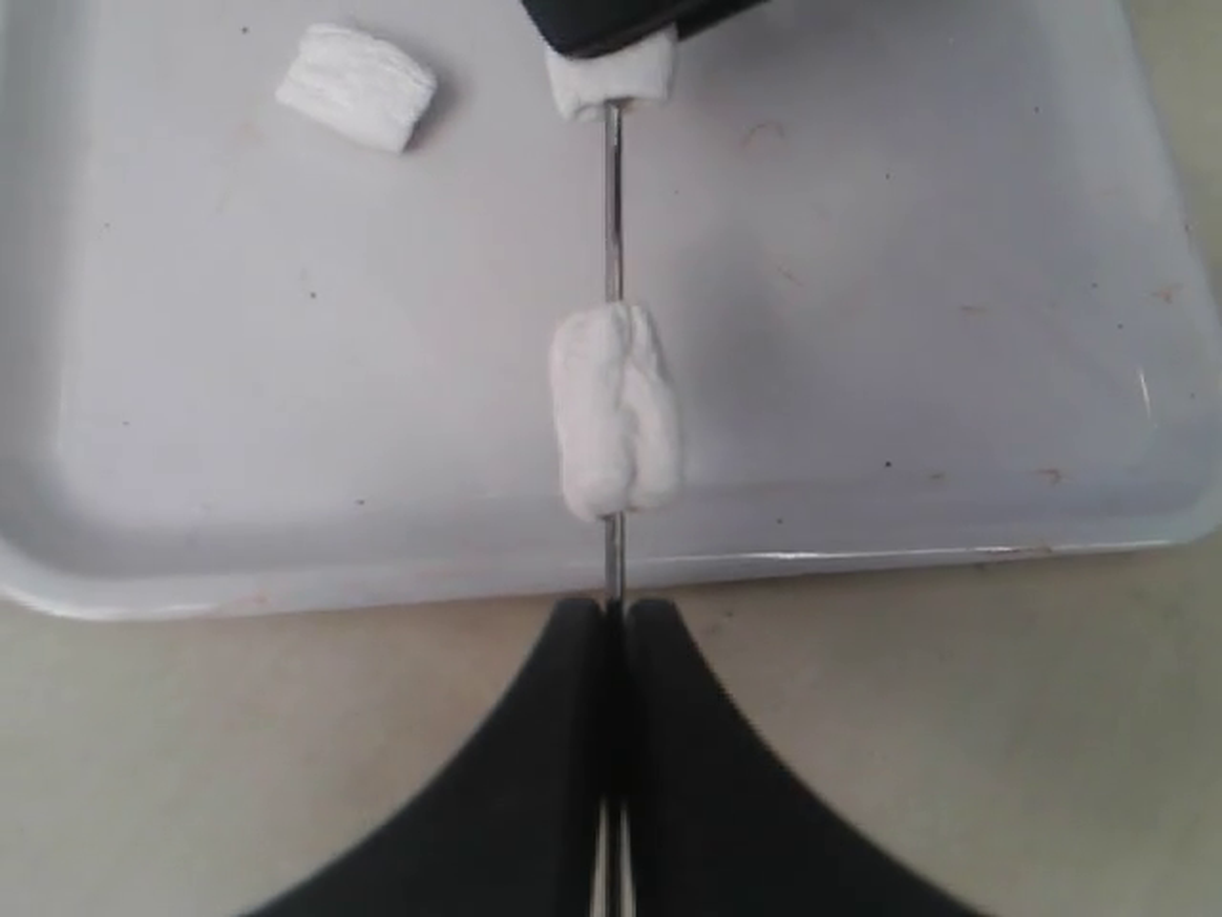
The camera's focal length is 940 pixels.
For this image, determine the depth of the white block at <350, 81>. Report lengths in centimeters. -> About 19.1 centimeters
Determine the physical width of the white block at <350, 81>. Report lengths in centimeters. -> About 2.7 centimeters
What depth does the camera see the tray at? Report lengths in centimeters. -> About 21.2 centimeters
